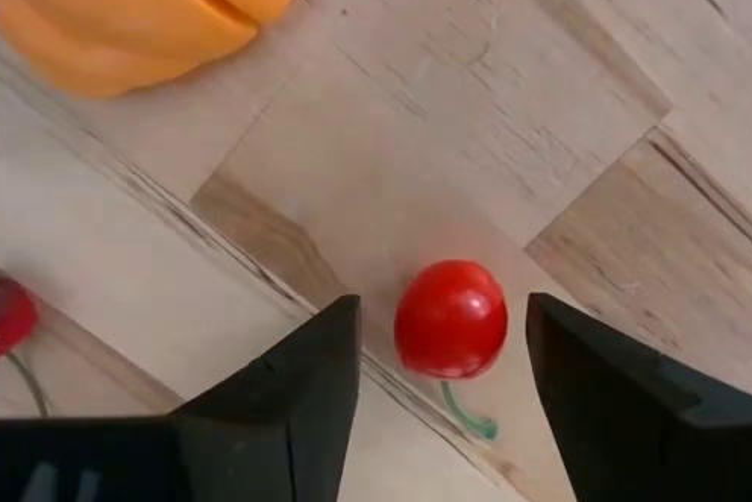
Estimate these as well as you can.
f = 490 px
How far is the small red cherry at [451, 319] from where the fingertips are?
1.2 centimetres

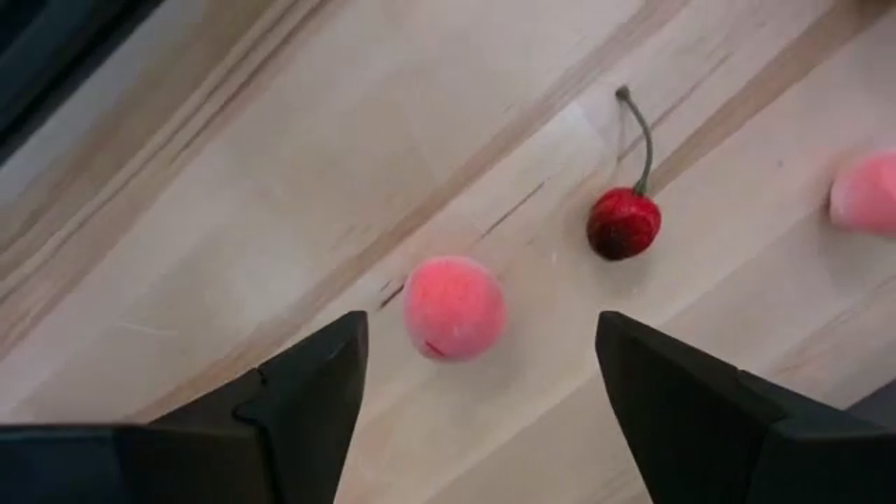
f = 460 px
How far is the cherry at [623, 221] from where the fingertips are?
6.0 centimetres

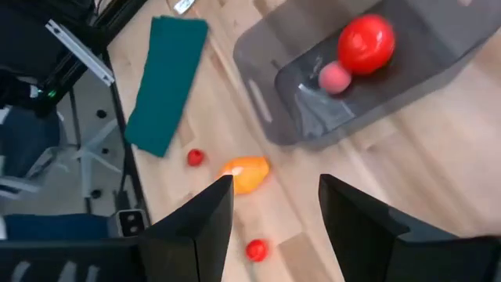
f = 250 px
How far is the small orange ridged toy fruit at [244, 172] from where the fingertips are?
19.2 centimetres

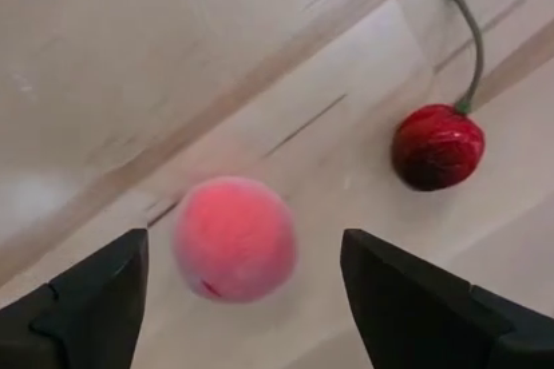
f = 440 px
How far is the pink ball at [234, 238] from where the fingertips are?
0.9 centimetres

